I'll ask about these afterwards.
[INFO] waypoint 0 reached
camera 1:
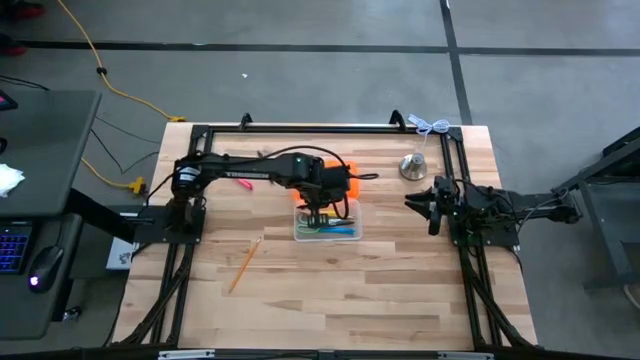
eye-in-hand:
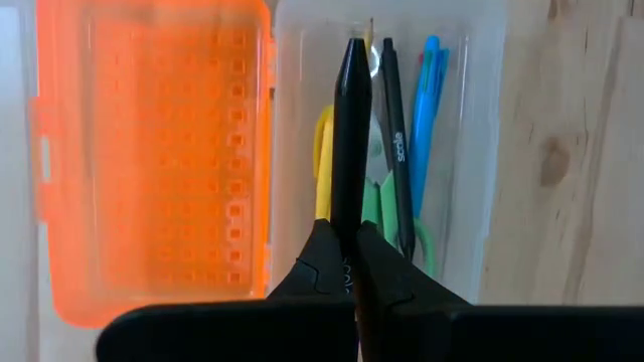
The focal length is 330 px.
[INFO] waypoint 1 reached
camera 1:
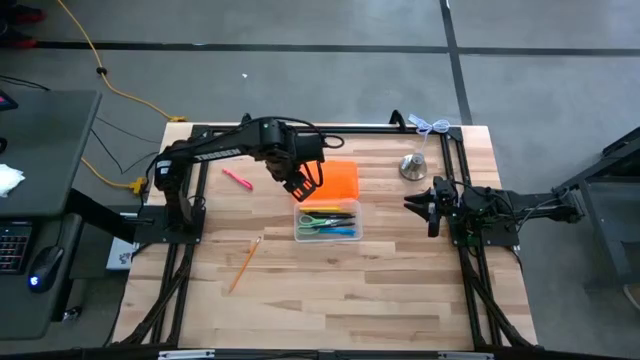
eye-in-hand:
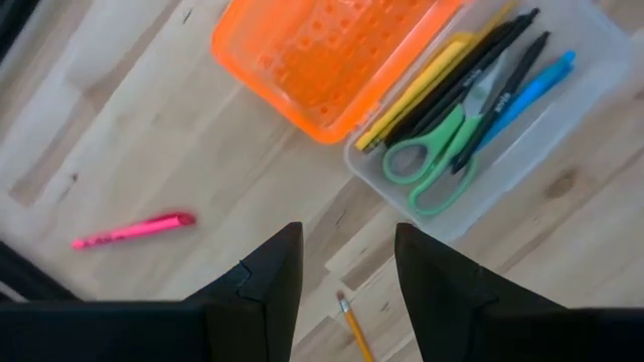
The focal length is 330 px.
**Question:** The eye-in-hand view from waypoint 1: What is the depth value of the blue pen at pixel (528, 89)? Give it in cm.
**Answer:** About 27.9 cm.

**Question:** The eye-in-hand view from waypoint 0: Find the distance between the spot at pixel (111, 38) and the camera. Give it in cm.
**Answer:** Depth: 21.6 cm.

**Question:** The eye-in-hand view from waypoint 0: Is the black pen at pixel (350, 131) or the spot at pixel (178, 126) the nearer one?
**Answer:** the black pen at pixel (350, 131)

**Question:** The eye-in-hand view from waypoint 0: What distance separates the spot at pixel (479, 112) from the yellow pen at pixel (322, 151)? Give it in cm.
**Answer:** My estimate is 11.2 cm.

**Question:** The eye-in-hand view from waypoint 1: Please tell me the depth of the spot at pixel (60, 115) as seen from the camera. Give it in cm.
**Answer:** Approximately 31.3 cm.

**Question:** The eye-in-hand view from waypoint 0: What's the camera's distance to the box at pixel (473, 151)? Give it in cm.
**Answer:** I'd say 22.6 cm.

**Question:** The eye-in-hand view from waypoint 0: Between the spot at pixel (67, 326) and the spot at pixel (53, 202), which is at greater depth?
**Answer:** The spot at pixel (67, 326) is the farther one.

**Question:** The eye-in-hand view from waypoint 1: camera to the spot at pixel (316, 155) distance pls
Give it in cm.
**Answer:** Somewhere near 31.5 cm.

